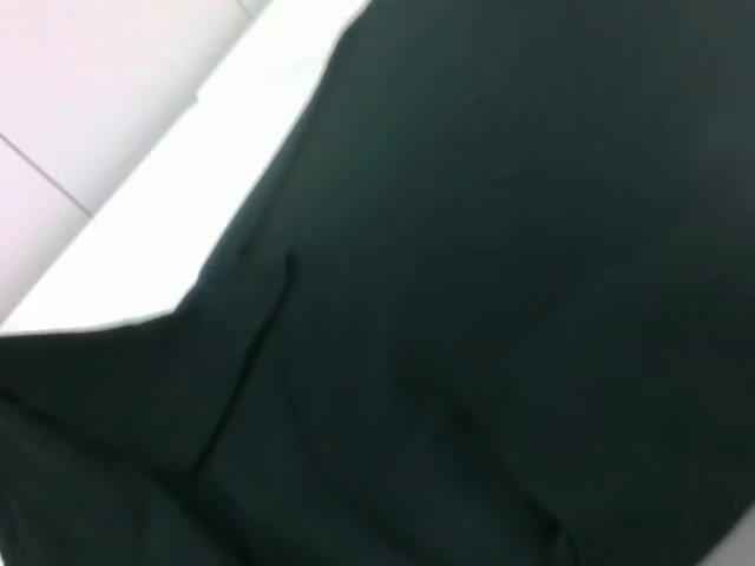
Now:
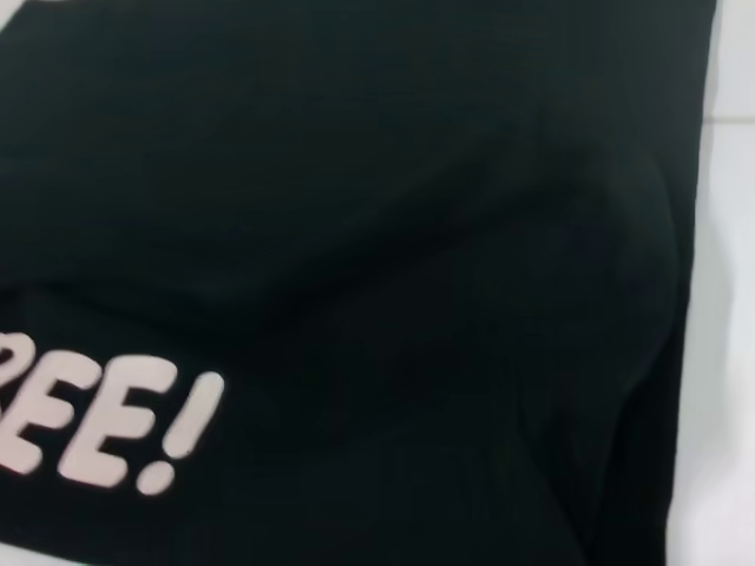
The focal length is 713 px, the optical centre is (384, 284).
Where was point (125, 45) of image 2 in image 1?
out of view
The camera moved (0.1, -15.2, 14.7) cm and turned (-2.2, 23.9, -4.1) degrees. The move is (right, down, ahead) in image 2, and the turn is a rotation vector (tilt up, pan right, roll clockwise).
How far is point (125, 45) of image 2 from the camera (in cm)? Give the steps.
In image 1: out of view, so can't triangulate
Depth ≈ 51.1 cm
